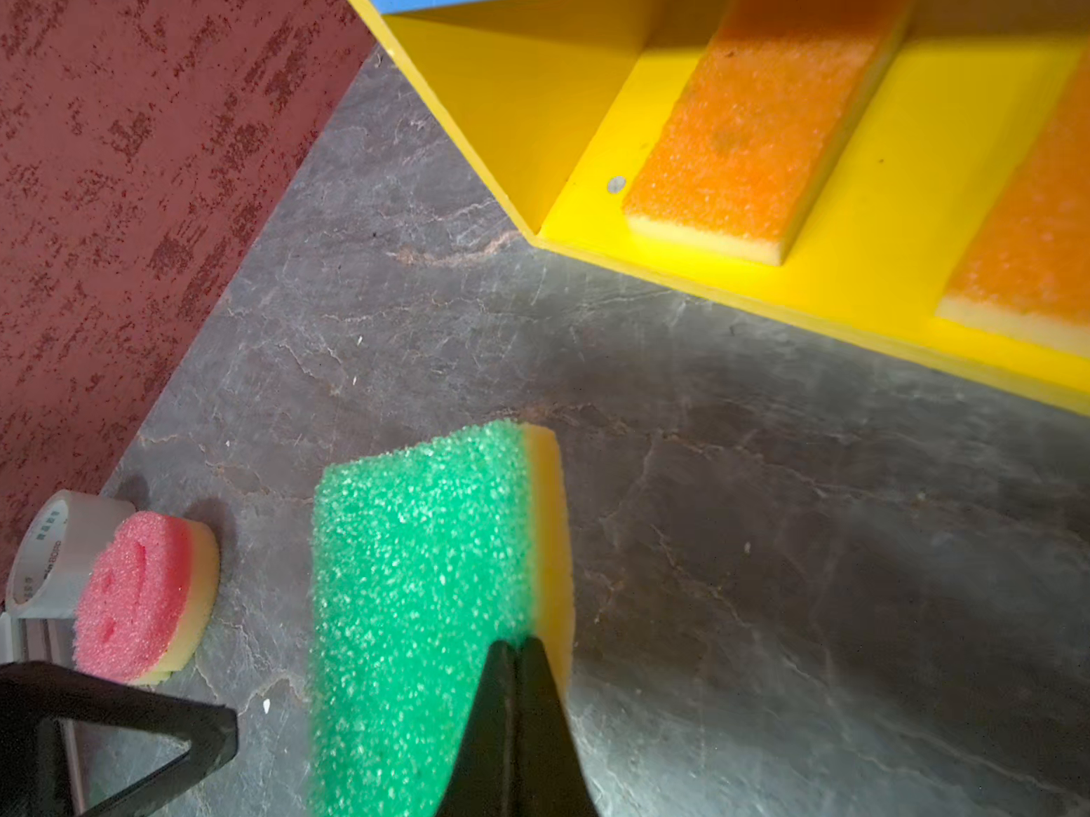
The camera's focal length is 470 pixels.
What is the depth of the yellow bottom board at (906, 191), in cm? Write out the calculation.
Real size ≈ 12.0 cm
Opposite edges: (860, 345), (954, 38)
Size in the image = √((954 - 860)² + (345 - 38)²) = 321 px
Depth = focal length × real size / size in the image = 470 × 12.0 / 321 = 17.6 cm
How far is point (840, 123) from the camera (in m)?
0.175
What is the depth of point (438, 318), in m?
0.296
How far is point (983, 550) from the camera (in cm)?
14.0
